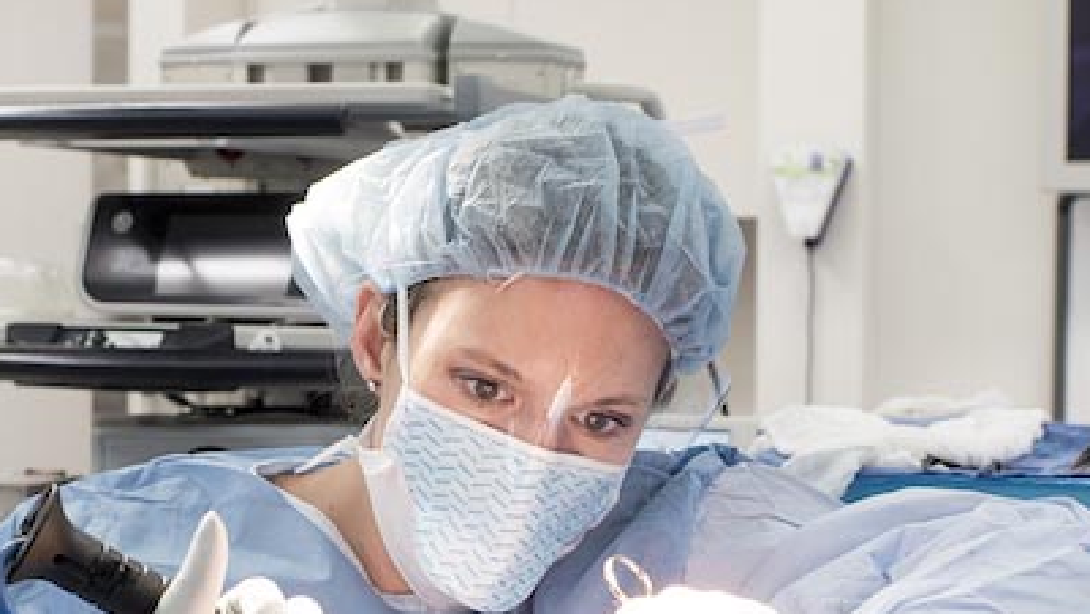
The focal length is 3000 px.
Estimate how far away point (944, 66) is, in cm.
340.8
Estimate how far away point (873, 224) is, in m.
3.411
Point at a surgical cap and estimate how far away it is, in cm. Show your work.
Position in the image: (534, 215)
Edges: (294, 210), (735, 226)
Size in pixels = sqrt((735 - 294)^2 + (226 - 210)^2) = 441 px
True size: about 24.2 cm
Distance = focal length * true size / size in pixels = 3000 * 24.2 / 441 = 164.6 cm
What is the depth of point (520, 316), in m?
1.645
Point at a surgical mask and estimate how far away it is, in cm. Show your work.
Position in the image: (477, 503)
Edges: (360, 449), (572, 547)
Size in pixels = sqrt((572 - 360)^2 + (547 - 449)^2) = 234 px
True size: about 12.6 cm
Distance = focal length * true size / size in pixels = 3000 * 12.6 / 234 = 161.5 cm
